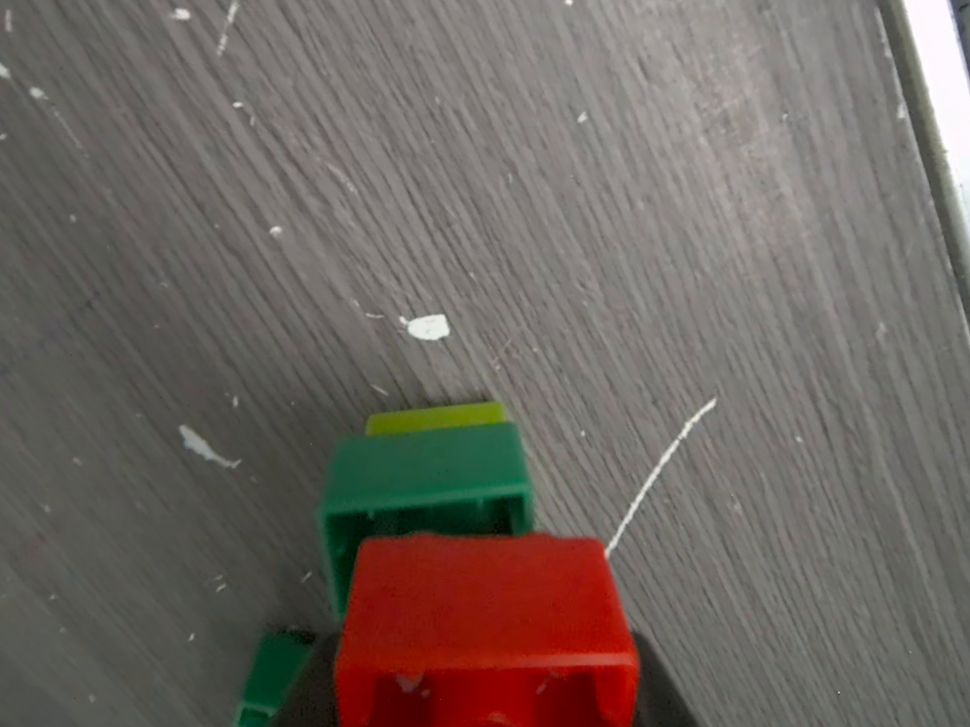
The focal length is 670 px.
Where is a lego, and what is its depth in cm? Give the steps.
Pixel: (488, 654)
Endpoints: (341, 726), (629, 726)
Apparent size = 629 - 341 = 288 px
Actual size ≈ 3.1 cm
Distance = focal length * actual size / apparent size = 670 * 3.1 / 288 = 7.2 cm
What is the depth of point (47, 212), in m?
0.142
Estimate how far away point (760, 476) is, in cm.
17.2
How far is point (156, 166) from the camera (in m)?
0.141
